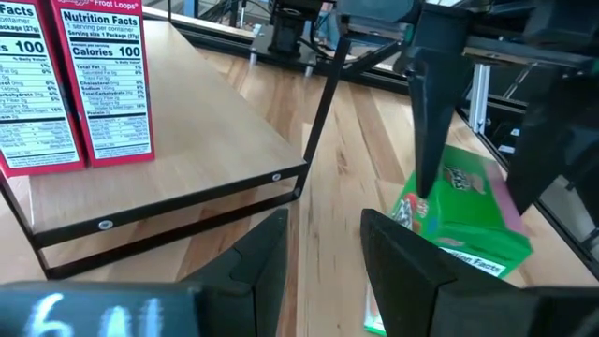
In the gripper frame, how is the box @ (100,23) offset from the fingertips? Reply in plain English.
The gripper should go 121 millimetres left, 75 millimetres up and 85 millimetres forward.
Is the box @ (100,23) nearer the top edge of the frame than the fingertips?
Yes.
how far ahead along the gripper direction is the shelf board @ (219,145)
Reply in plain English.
165 millimetres more.
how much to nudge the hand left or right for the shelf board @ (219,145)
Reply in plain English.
Around 84 millimetres left.
